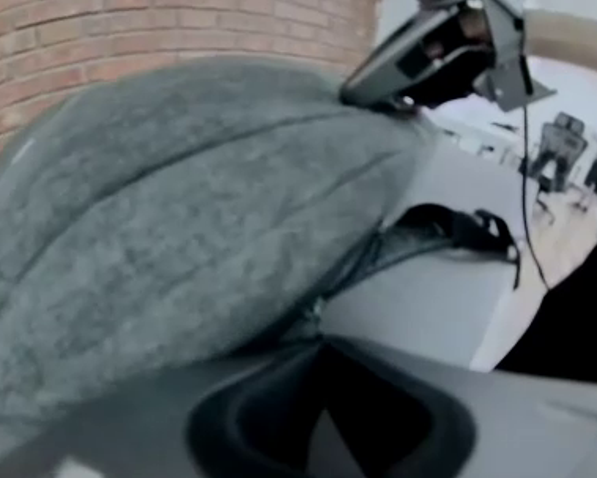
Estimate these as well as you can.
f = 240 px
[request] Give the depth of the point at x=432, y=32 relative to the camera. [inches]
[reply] 4.3 in.
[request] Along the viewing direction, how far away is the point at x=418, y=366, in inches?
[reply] 2.7 in.
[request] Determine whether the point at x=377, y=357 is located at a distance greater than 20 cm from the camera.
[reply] No.
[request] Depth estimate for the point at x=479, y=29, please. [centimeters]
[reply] 9.7 cm.
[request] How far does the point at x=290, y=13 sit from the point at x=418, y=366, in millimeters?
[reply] 934 mm.
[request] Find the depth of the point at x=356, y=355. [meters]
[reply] 0.087 m.
